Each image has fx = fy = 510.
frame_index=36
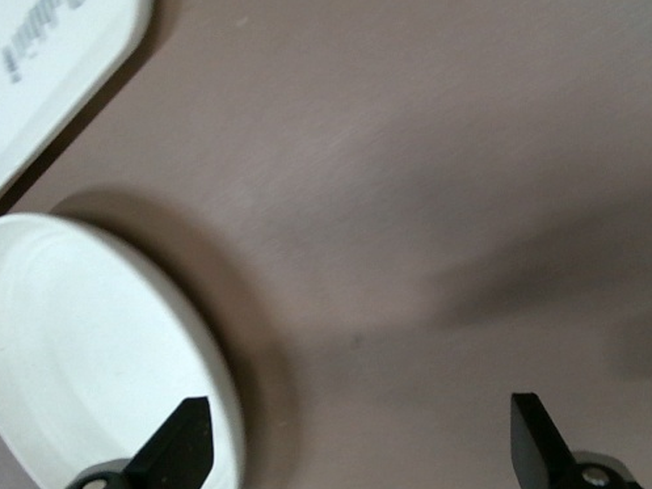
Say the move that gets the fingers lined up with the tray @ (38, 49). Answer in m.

0.15 m to the left and 0.13 m up should do it.

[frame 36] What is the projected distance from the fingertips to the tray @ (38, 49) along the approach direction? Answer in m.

That'd be 0.08 m.

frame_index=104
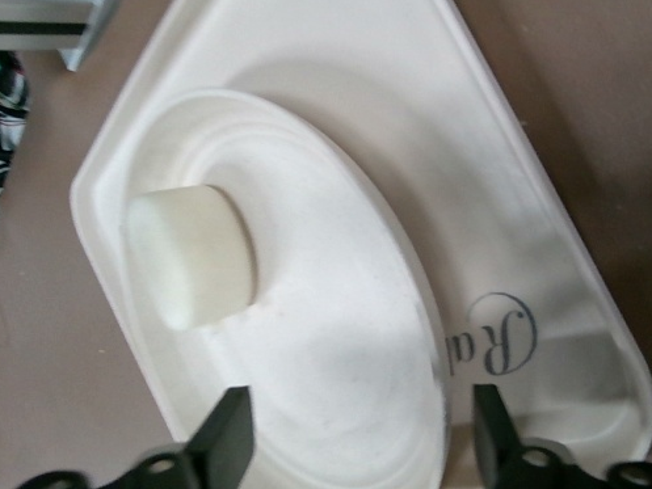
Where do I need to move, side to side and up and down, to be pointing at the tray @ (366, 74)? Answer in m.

Needs 0.00 m to the right and 0.11 m up to point at the tray @ (366, 74).

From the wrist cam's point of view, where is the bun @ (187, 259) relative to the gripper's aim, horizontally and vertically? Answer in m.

Correction is 0.08 m to the left and 0.04 m up.

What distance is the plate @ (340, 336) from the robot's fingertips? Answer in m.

About 0.06 m from the plate @ (340, 336).

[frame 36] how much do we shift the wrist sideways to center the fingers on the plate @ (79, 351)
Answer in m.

Best guess: 0.17 m to the left.

